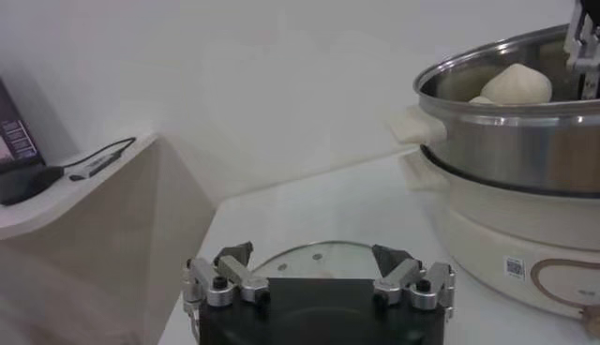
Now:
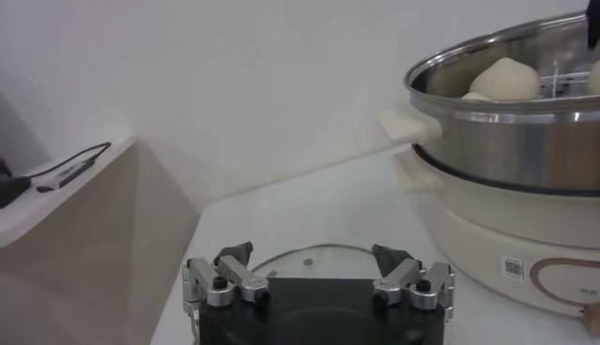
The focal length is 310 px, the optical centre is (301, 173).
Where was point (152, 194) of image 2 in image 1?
[172, 188]
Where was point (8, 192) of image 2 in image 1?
[43, 180]
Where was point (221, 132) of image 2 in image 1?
[239, 131]
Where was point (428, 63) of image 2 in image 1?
[439, 68]
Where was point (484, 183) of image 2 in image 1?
[485, 183]
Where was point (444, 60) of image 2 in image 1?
[455, 66]
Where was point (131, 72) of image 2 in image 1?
[157, 72]
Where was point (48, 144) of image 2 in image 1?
[79, 138]
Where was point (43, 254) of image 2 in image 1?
[70, 241]
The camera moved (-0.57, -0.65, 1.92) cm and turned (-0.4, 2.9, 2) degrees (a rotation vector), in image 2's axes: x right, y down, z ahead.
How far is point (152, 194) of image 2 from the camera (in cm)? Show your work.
Same point in image 1: (172, 188)
Lens distortion: small
Without the rotation = (172, 188) rotated by (0.4, -2.9, -2) degrees = (154, 191)
Shift in y = 191 − 194 = -3 px, too small to triangulate
Depth by eye ≈ 71.9 cm
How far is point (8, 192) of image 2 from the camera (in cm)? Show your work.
Same point in image 1: (43, 180)
Lens distortion: small
Without the rotation = (43, 180) rotated by (0.4, -2.9, -2) degrees = (16, 188)
Shift in x = 16 − 8 = 8 px, too small to triangulate
Depth by eye ≈ 46.6 cm
